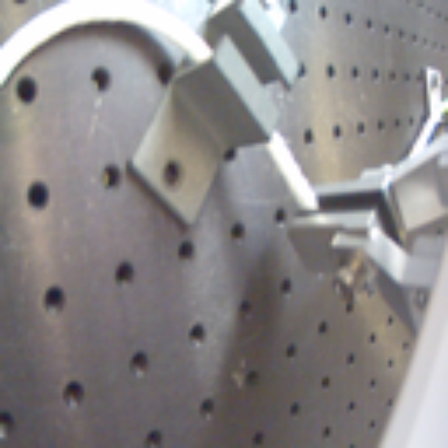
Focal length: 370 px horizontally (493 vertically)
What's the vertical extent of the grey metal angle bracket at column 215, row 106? About 3cm.
